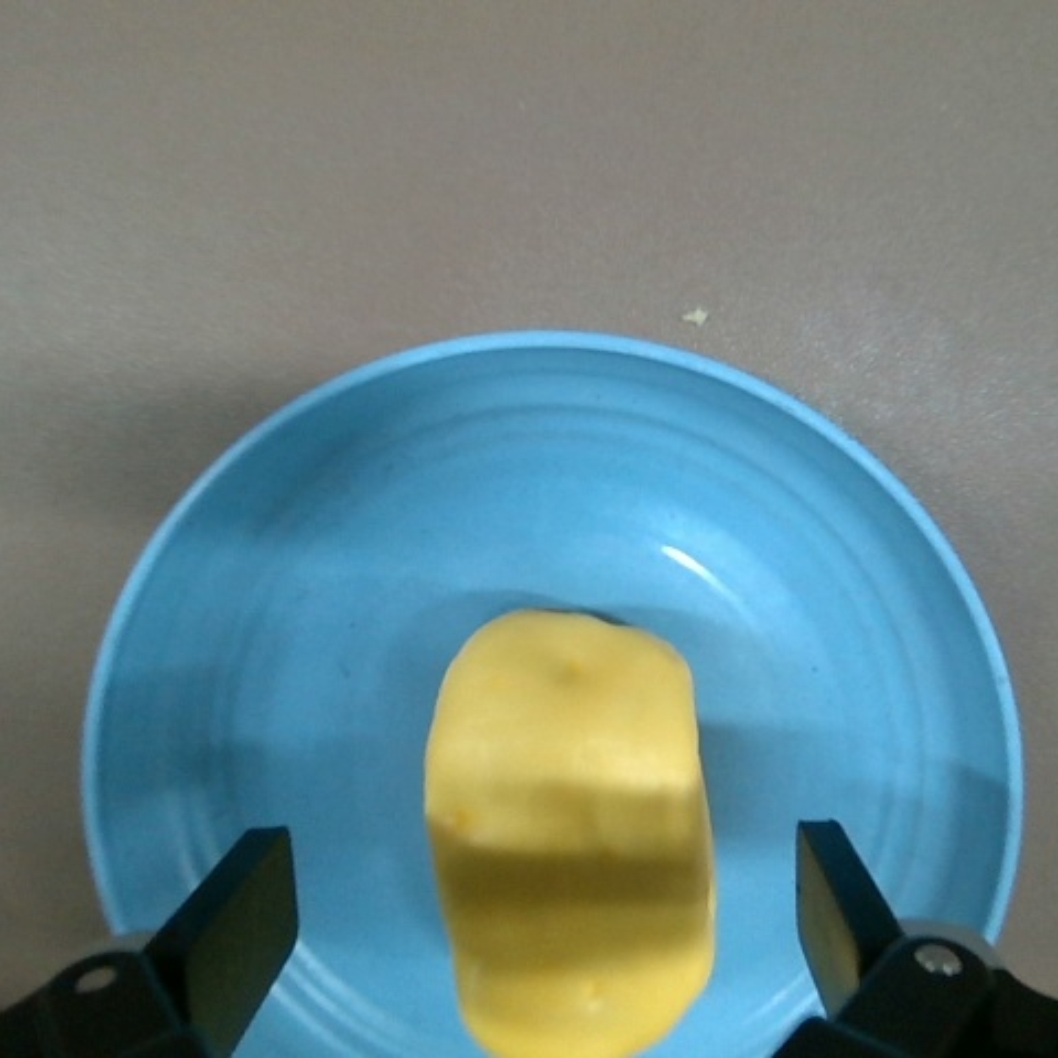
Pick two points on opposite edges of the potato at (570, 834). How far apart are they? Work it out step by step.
True span ≈ 5.3 cm
Endpoints: (428, 834), (713, 834)
Apparent span = 713 - 428 = 285 px
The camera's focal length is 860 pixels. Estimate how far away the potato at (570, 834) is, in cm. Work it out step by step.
Depth = focal length * true span / apparent span = 860 * 5.3 / 285 = 16.0 cm
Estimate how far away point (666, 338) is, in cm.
18.9
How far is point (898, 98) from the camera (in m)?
0.181
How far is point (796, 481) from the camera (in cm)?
17.9
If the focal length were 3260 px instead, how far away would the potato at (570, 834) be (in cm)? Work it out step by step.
Depth = focal length * true span / apparent span = 3260 * 5.3 / 285 = 60.6 cm
